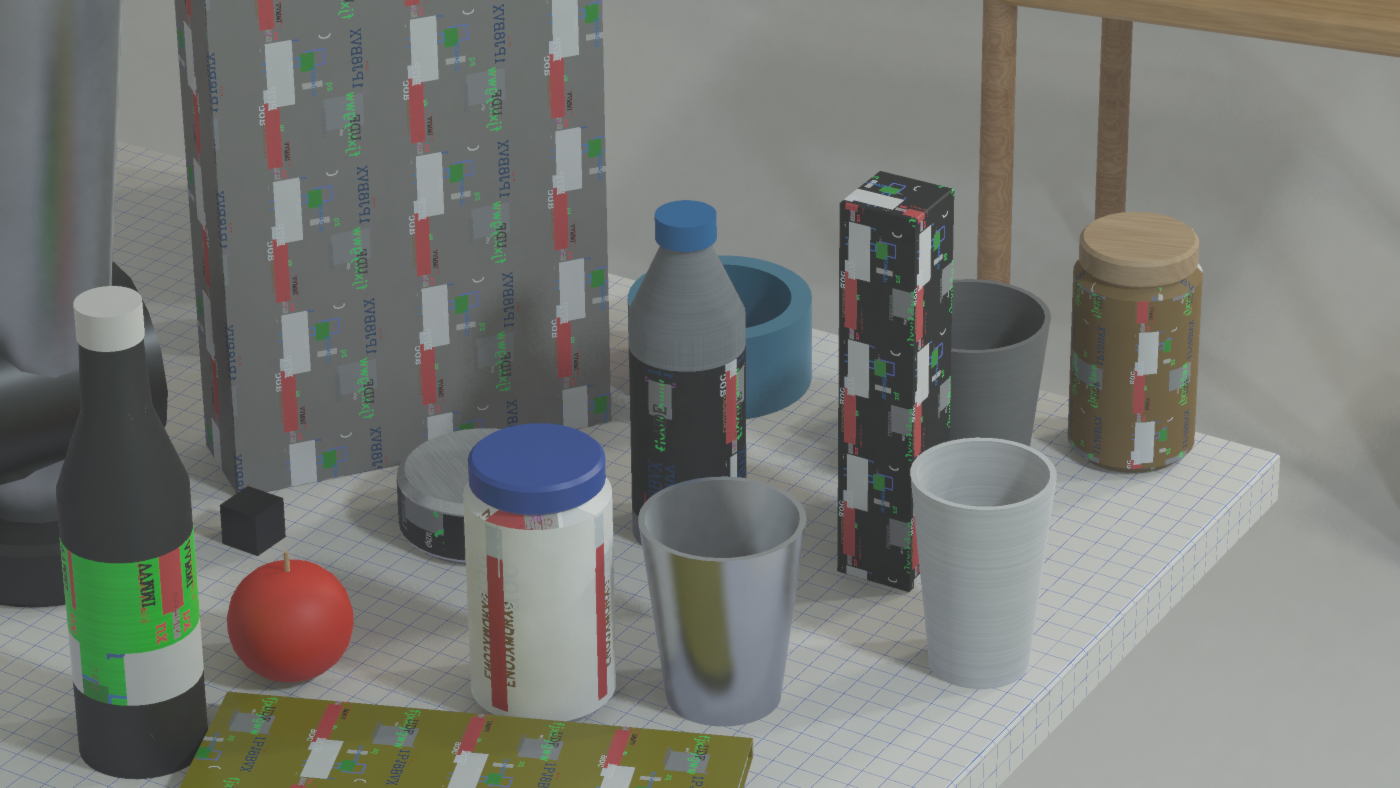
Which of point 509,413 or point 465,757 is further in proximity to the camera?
point 509,413

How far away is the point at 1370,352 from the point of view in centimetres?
398.1

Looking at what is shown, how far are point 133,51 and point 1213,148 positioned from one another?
1108 mm

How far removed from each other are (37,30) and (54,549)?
0.945 feet

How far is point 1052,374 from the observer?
3950 mm

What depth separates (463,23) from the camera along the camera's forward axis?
2201mm

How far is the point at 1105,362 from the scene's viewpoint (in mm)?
2257

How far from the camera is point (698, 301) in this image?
215.9 centimetres

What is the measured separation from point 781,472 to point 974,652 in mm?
228

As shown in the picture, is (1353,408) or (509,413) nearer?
(509,413)

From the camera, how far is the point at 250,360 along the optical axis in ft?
7.35

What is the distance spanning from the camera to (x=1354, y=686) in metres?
3.50

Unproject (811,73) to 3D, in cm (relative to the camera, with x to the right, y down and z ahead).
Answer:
(11.3, -32.4, 451.4)

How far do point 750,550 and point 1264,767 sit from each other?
1373 millimetres

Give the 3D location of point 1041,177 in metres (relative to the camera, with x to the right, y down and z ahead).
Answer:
(0.328, -0.208, 4.299)

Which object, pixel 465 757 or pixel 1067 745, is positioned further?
pixel 1067 745

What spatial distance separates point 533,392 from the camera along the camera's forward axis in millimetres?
2313
